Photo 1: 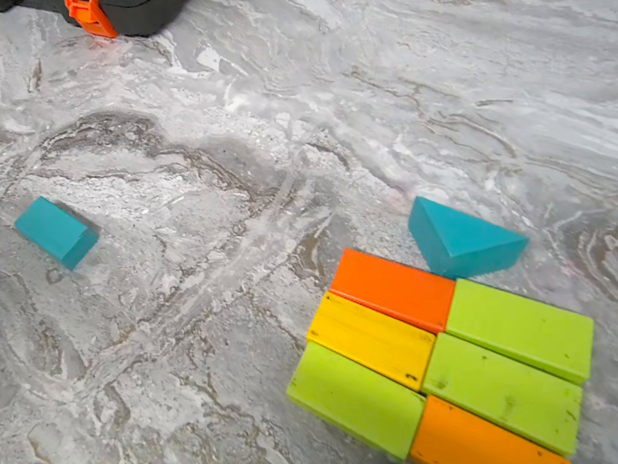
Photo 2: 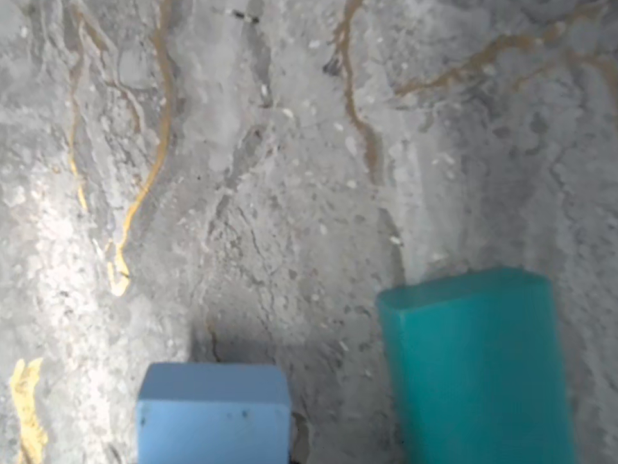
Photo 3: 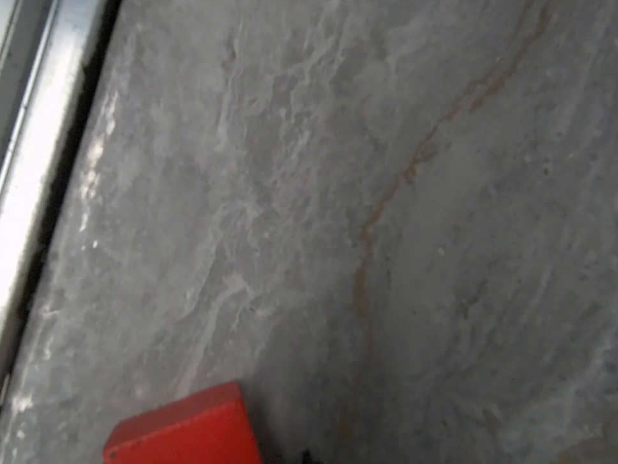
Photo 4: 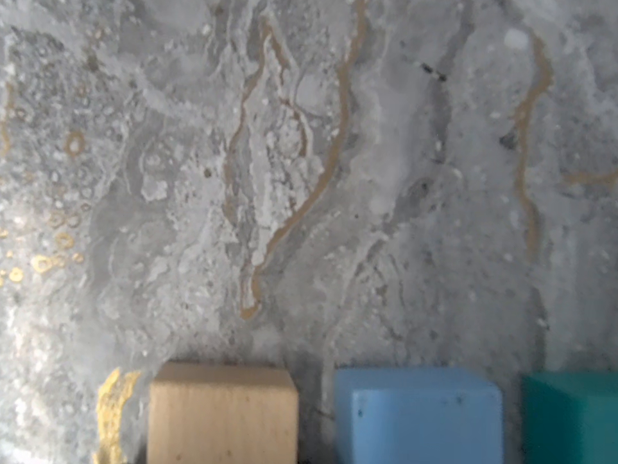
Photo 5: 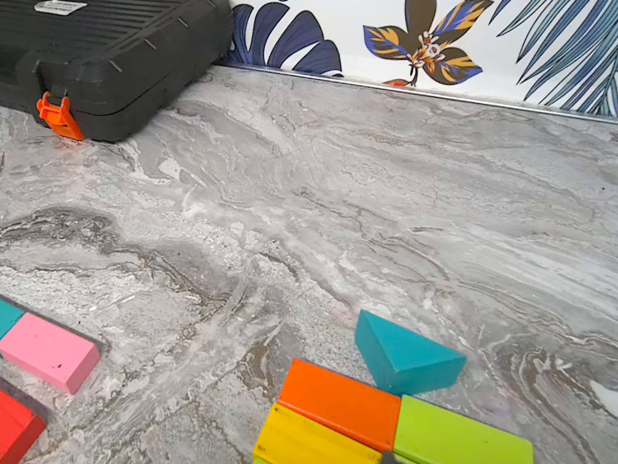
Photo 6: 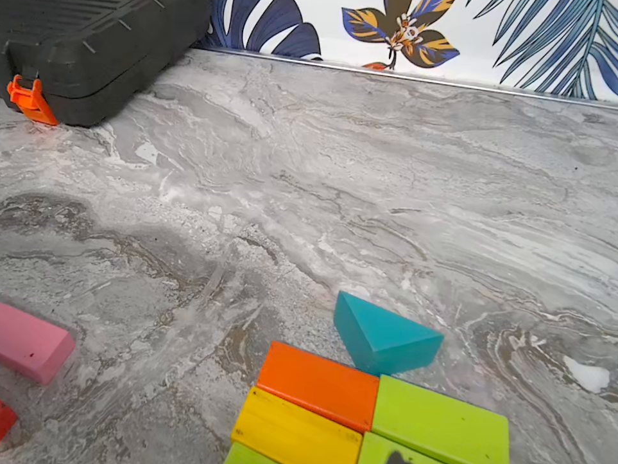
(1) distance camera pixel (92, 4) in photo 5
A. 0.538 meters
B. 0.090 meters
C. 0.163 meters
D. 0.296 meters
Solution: A.
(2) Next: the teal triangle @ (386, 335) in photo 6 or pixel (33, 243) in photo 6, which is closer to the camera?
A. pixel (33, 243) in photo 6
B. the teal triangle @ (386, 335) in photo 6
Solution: B.
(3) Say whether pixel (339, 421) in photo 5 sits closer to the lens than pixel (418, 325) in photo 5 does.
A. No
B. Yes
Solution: B.
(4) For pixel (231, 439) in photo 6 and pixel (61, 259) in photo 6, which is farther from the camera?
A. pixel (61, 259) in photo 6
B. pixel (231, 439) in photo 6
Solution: A.
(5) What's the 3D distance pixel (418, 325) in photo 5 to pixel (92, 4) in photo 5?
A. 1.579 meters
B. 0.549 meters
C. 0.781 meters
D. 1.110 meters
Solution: B.
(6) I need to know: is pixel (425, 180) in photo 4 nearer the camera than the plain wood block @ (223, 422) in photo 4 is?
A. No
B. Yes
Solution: A.
